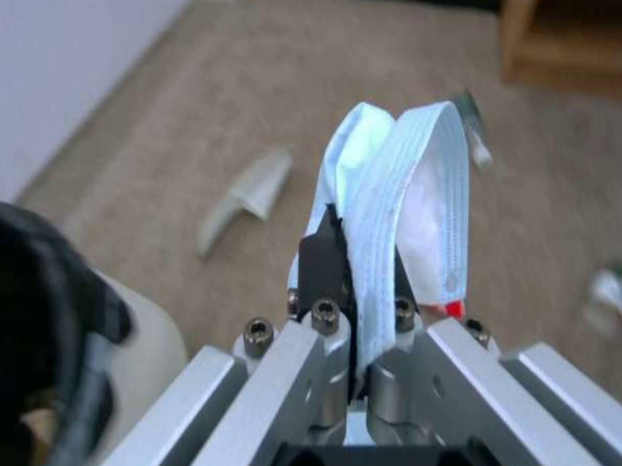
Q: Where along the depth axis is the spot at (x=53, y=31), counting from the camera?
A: Approximately 80.4 cm.
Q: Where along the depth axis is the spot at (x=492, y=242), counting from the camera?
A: Approximately 65.7 cm.
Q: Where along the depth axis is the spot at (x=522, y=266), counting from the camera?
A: Approximately 62.6 cm.
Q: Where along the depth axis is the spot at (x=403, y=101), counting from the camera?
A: Approximately 88.5 cm.
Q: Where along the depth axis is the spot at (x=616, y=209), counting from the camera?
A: Approximately 67.2 cm.
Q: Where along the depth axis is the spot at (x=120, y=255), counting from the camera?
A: Approximately 70.6 cm.
